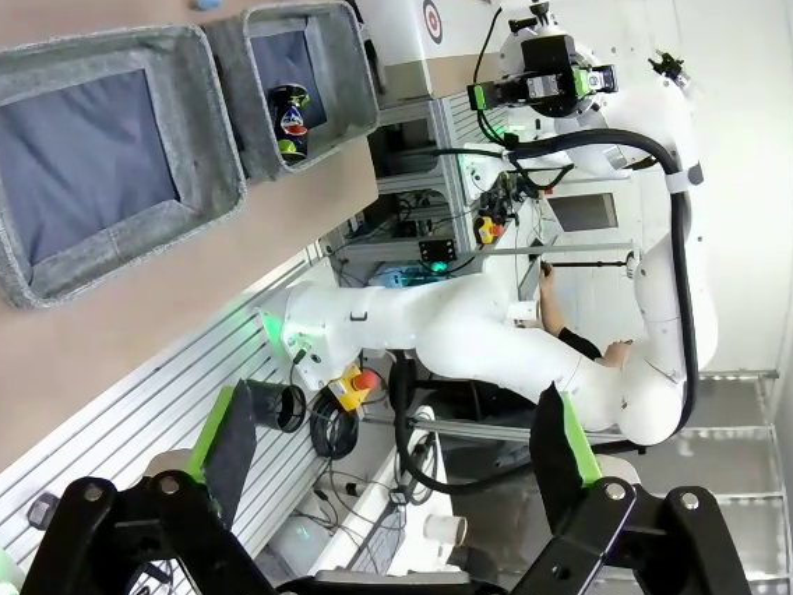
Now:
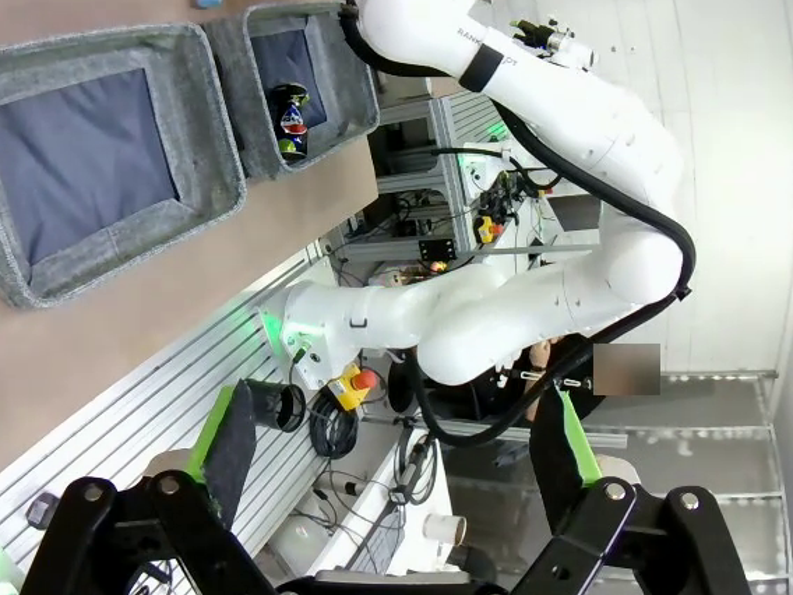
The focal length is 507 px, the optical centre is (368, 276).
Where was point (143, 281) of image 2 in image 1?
[143, 282]
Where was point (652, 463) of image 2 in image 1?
[652, 463]
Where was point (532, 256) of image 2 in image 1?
[532, 256]
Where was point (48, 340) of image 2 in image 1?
[48, 340]
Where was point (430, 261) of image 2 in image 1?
[431, 262]
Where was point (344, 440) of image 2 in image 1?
[344, 441]
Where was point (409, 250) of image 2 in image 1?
[409, 251]
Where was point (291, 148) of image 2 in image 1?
[291, 149]
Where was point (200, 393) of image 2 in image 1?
[200, 393]
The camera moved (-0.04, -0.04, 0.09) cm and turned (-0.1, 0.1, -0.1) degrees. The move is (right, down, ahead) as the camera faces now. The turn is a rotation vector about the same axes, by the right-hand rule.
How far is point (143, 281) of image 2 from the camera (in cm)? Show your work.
Match in image 1: (143, 282)
Lens distortion: too large to triangulate
Depth ≈ 53.1 cm
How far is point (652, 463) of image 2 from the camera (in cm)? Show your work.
Match in image 1: (652, 463)
Lens distortion: too large to triangulate
Depth ≈ 273.5 cm
